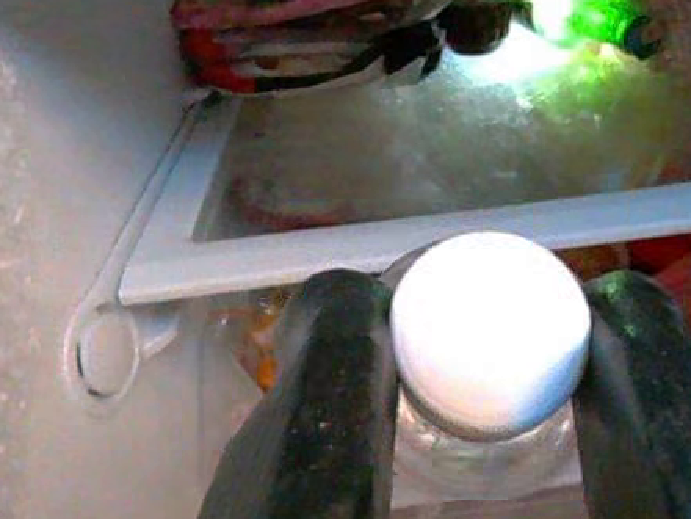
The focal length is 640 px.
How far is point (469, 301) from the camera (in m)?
0.089
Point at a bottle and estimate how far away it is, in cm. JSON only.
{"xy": [580, 7], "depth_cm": 51.3}
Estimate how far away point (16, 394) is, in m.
0.230
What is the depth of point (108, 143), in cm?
31.1
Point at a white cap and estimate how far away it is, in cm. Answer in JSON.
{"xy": [489, 312], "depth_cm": 8.8}
